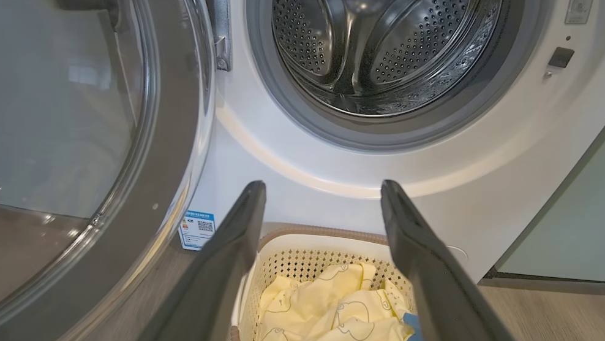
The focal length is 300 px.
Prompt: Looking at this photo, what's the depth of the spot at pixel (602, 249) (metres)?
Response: 0.487 m

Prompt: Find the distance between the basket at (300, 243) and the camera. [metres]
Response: 0.525 m

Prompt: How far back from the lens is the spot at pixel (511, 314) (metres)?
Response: 0.583 m

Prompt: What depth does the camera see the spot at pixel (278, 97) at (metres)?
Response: 0.387 m

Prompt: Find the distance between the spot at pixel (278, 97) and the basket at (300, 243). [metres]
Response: 0.260 m

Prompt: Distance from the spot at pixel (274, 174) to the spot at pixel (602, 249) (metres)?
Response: 0.583 m

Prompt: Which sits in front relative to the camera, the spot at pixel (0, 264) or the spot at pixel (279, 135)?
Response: The spot at pixel (279, 135)

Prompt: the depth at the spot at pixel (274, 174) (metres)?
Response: 0.450 m

